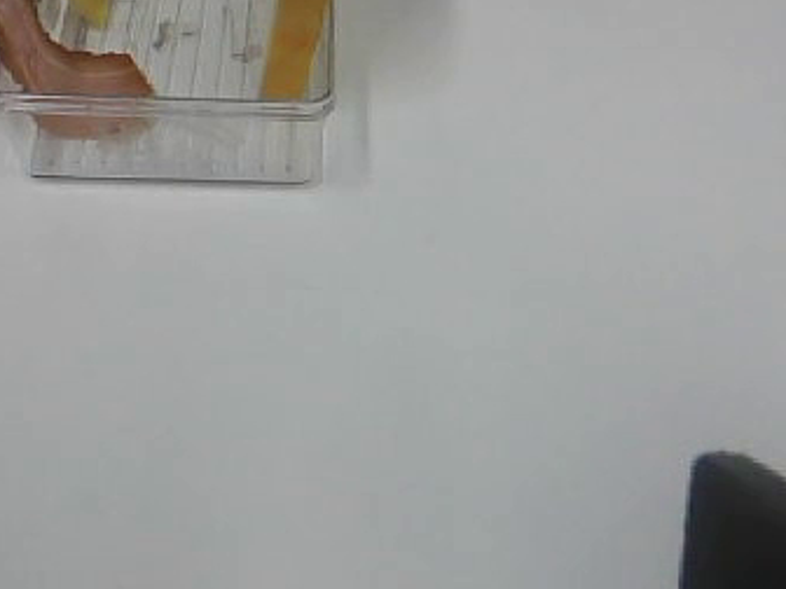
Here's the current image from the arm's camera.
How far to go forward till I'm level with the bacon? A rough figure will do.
Along the gripper's pointing direction, the bacon lies ahead of the fingertips by 353 millimetres.
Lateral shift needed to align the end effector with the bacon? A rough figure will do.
Relative to the jaws, the side-to-side position of the bacon is 88 millimetres to the left.
